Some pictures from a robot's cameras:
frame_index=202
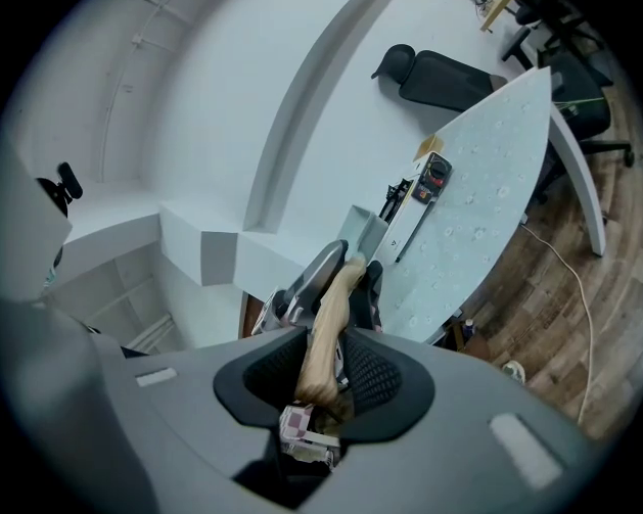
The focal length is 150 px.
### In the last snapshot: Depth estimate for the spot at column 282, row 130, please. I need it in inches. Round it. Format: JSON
{"result_in": 26}

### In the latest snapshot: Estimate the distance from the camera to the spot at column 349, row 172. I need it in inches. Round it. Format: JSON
{"result_in": 29}

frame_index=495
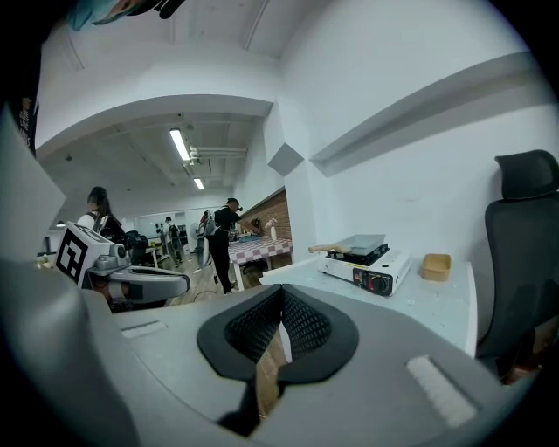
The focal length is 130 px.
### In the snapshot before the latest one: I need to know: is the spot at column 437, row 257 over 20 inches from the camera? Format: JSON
{"result": false}

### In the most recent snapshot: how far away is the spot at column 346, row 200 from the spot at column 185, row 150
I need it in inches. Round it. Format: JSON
{"result_in": 129}

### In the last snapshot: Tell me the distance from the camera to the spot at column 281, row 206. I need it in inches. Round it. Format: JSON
{"result_in": 75}

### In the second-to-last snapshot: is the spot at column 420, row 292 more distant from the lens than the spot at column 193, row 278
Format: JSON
{"result": false}

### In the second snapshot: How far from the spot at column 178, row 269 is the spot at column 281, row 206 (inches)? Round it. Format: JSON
{"result_in": 144}

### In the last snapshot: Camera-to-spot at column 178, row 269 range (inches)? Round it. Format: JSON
{"result_in": 124}

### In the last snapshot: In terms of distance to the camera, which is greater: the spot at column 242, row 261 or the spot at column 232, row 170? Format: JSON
{"result": "spot at column 232, row 170"}

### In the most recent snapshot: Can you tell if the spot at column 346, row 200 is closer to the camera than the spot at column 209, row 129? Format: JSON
{"result": true}

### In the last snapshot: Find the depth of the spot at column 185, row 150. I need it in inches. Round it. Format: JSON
{"result_in": 92}

